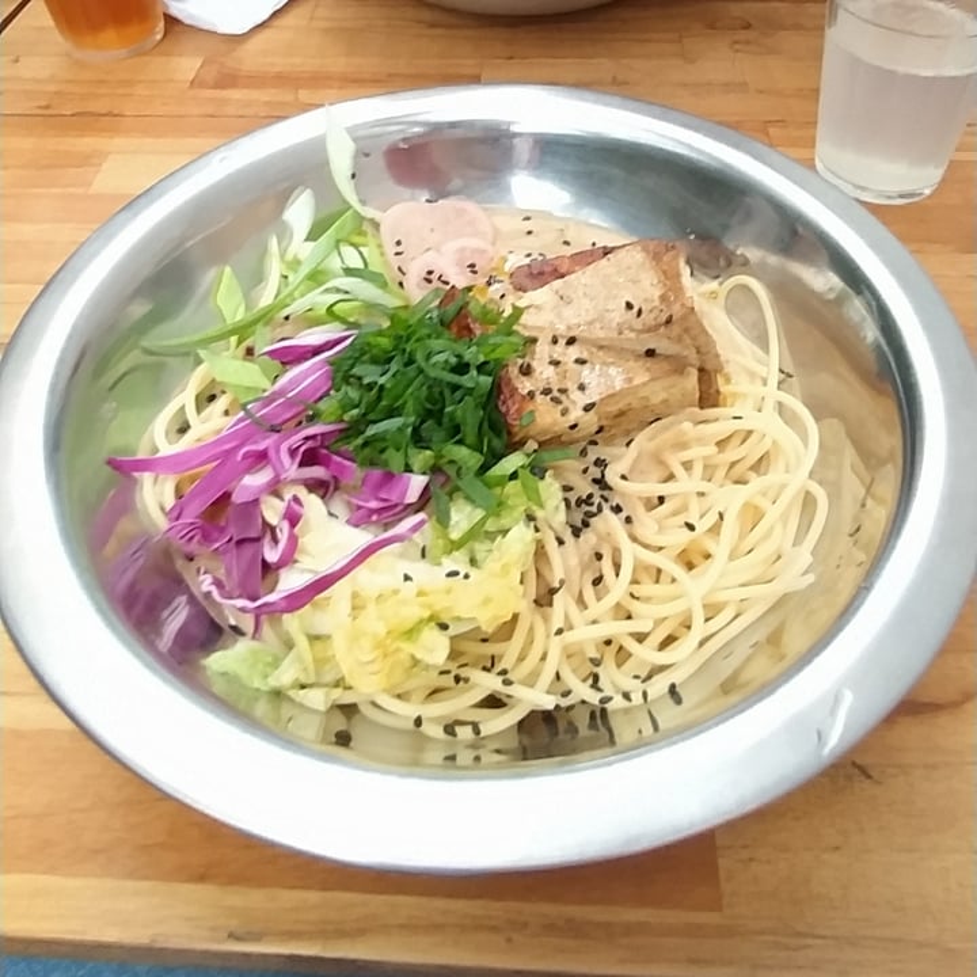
Prompt: Which object lies further away from the lens, pixel x=87, y=489 or pixel x=843, y=135?
Response: Pixel x=843, y=135

Prompt: Camera distance of pixel x=339, y=525?
Response: Approximately 40.7 centimeters

Prompt: Find the distance between the grilled tofu seen at x=608, y=346 and the camera.
Response: Approximately 42.0 centimeters

Prompt: What's the depth to pixel x=405, y=626?
Response: Approximately 38.9 centimeters

Prompt: If you measured straight from pixel x=843, y=135 to the grilled tofu seen at x=608, y=346 with a ruler, what would you get?
Response: Approximately 13.1 centimeters

